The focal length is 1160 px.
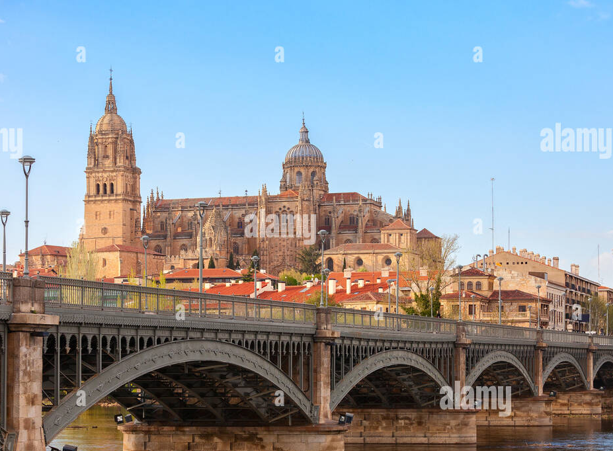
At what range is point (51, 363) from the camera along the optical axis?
1276 inches

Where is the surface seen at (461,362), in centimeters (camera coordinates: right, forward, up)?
(914, 6859, -807)

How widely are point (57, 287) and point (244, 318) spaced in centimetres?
1205

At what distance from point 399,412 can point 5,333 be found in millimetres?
43581

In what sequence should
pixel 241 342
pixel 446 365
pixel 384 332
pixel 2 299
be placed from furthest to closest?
pixel 446 365 → pixel 384 332 → pixel 241 342 → pixel 2 299

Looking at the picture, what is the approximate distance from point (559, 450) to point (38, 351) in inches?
1729

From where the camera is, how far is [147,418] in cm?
4844

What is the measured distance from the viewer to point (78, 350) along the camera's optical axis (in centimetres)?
3113

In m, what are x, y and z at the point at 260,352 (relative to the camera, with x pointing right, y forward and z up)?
(-1.73, 43.29, -4.74)

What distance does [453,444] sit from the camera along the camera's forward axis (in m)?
67.3

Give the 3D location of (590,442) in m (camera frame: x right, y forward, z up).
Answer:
(17.72, 72.38, -13.54)

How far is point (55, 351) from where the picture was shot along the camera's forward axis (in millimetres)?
30310

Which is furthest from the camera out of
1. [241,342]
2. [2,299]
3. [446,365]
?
[446,365]

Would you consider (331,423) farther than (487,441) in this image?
No

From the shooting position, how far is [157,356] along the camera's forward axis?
3571 centimetres

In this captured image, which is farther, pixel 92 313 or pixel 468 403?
pixel 468 403

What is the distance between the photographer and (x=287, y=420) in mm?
48721

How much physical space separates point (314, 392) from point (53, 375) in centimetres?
1918

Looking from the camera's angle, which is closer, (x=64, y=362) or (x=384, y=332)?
(x=64, y=362)

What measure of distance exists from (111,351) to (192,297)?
19.4 feet

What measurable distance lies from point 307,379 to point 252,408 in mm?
3308

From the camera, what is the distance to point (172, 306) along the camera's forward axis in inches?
1504

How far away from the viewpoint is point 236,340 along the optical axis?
136 ft
